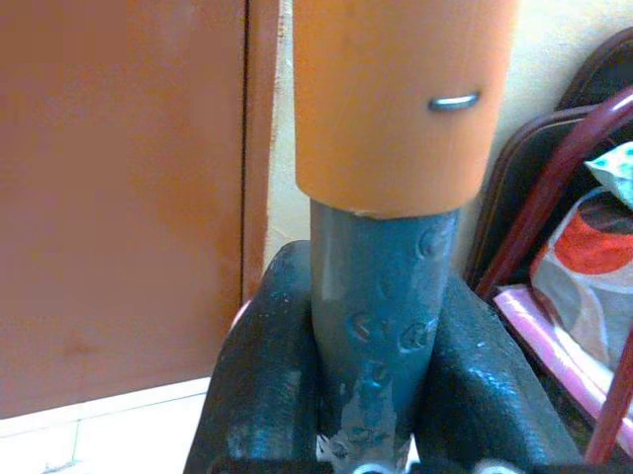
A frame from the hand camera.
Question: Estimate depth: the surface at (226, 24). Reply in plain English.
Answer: In this image, the depth of the surface at (226, 24) is roughly 47.6cm.

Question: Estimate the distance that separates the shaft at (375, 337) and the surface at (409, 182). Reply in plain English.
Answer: The 3D distance between the shaft at (375, 337) and the surface at (409, 182) comes to 2.3cm.

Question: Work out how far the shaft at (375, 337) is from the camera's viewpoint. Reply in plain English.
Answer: In camera coordinates, the shaft at (375, 337) has a depth of 5.9cm.

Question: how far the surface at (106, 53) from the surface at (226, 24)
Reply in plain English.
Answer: In the real scene, the surface at (106, 53) and the surface at (226, 24) are separated by 14.1cm, point to point.

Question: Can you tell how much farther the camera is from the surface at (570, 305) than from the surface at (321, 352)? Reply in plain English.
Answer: The depth of the surface at (570, 305) exceeds that of the surface at (321, 352) by 62.6cm.

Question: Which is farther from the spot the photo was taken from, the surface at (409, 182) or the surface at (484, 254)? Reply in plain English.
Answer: Between the surface at (409, 182) and the surface at (484, 254), the more distant from the lens is the surface at (484, 254).

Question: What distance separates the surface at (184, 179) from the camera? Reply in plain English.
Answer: The z-distance from the camera to the surface at (184, 179) is 58.6cm.

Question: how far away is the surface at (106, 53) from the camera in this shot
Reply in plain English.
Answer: The surface at (106, 53) sits 45.3cm from the camera.

